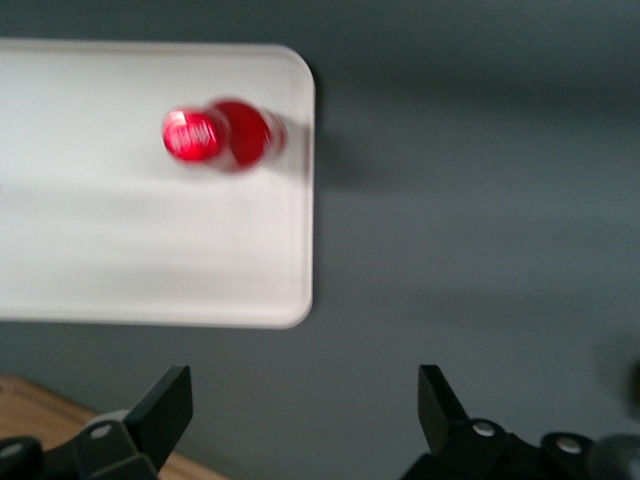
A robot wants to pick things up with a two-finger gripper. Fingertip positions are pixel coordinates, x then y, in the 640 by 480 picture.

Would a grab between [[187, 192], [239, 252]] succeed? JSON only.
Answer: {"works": false, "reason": "misses"}

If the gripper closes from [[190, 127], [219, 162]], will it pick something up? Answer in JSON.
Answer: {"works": false, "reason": "too_narrow"}

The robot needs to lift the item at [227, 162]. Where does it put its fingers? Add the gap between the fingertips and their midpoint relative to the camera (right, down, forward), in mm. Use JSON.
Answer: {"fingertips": [[222, 83], [227, 187]], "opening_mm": 59, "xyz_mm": [-59, -61, 226]}

